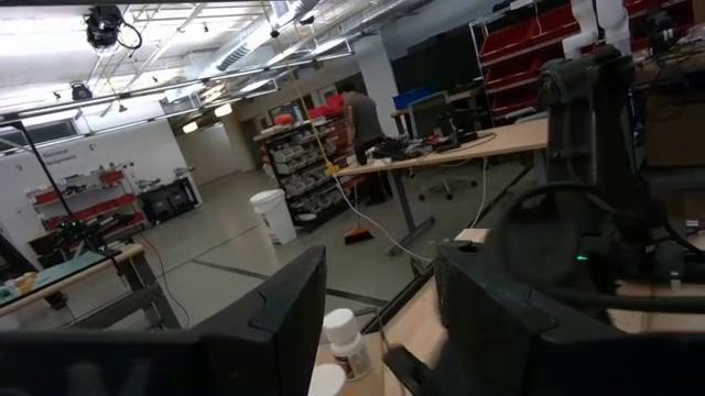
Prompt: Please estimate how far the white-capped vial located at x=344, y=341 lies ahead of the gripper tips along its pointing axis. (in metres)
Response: 0.194

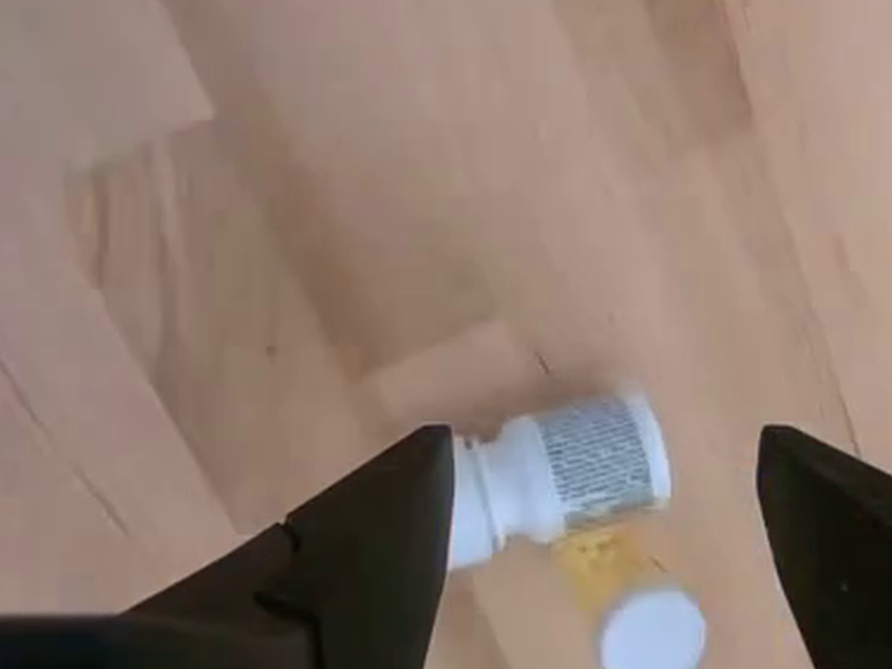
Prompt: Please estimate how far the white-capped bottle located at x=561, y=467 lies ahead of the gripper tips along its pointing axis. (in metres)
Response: 0.076

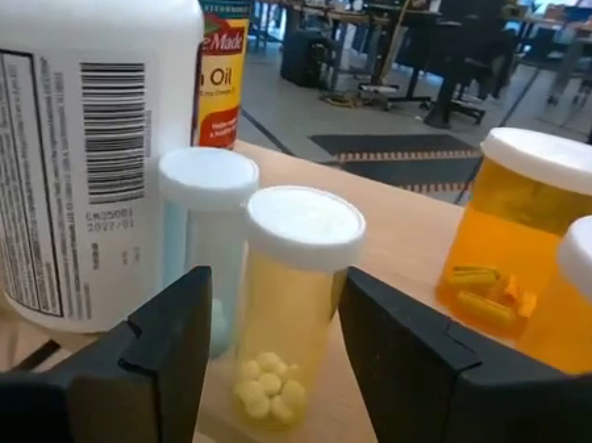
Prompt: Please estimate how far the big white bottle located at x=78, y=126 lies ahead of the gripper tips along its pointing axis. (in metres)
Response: 0.006

